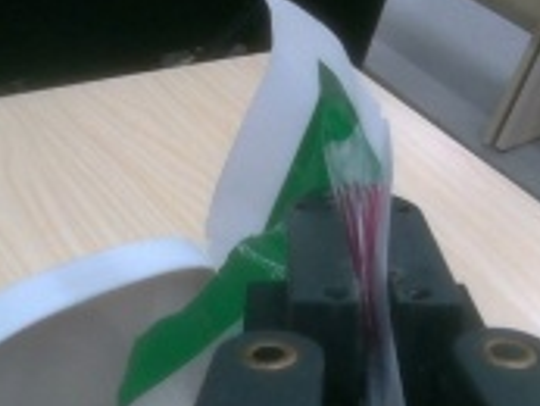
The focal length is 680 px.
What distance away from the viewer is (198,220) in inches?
17.07

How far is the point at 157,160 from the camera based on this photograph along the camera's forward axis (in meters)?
0.471

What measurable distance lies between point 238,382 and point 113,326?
82mm

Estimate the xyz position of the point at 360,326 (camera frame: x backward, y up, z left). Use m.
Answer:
(-0.082, -0.015, -0.011)

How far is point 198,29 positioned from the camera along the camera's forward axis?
4.008 feet

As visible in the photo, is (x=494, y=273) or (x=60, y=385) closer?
(x=60, y=385)

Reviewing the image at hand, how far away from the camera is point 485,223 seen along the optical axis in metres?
0.498

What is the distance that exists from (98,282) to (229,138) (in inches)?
14.90

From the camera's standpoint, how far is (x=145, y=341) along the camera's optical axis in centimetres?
14.6

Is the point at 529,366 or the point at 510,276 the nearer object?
the point at 529,366

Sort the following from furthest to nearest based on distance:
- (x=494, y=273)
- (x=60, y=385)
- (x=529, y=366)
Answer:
(x=494, y=273) > (x=60, y=385) > (x=529, y=366)

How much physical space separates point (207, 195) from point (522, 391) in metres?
0.396

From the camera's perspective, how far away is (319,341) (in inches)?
3.17

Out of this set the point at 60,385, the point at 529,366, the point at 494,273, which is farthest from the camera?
the point at 494,273

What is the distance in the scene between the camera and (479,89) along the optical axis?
6.974ft

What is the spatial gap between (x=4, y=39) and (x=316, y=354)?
1.011 m

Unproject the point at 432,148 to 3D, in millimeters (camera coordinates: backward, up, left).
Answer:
(-565, 46, -136)

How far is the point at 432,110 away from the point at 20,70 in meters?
1.285

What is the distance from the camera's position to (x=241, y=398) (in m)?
0.064

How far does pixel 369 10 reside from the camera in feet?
4.647

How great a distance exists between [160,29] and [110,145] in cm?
74.2

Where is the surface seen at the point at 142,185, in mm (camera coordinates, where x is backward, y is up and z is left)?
(-446, 11, 83)
